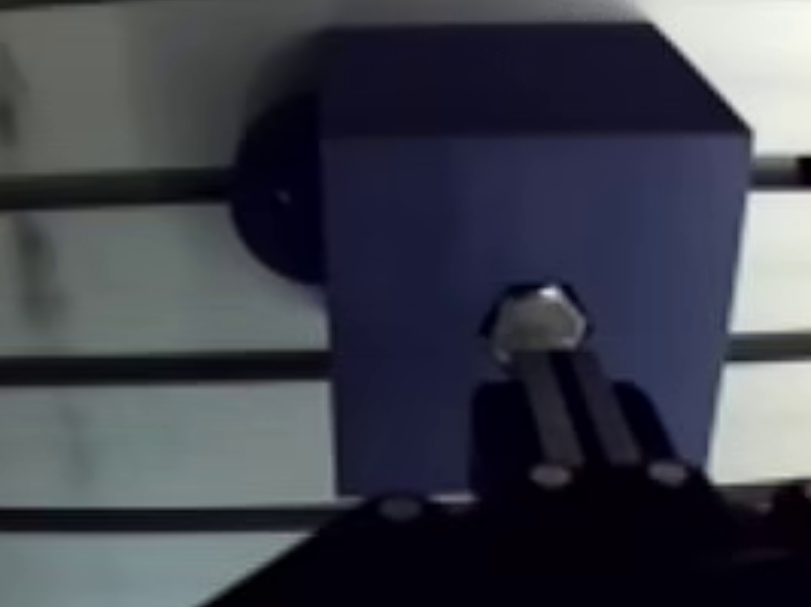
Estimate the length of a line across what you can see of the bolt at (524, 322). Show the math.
Physical size ≈ 1.8 cm
Edge pixels: (484, 331), (582, 311)
Size in pixels = √((582 - 484)² + (331 - 311)²) = 100 px
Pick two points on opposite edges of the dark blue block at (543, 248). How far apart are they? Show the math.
Physical size ≈ 7.3 cm
Edge pixels: (328, 267), (740, 231)
Size in pixels = √((740 - 328)² + (267 - 231)²) = 414 px
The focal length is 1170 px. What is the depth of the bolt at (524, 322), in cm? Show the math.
Depth = focal length × physical size / size in pixels = 1170 × 1.8 / 100 = 21.1 cm
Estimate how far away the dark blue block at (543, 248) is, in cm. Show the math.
Depth = focal length × physical size / size in pixels = 1170 × 7.3 / 414 = 20.6 cm
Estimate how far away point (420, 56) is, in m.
0.231
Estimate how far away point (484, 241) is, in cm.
20.0
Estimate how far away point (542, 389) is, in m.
0.161
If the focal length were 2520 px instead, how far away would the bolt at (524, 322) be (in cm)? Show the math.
Depth = focal length × physical size / size in pixels = 2520 × 1.8 / 100 = 45.4 cm
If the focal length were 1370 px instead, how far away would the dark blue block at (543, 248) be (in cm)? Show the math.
Depth = focal length × physical size / size in pixels = 1370 × 7.3 / 414 = 24.2 cm
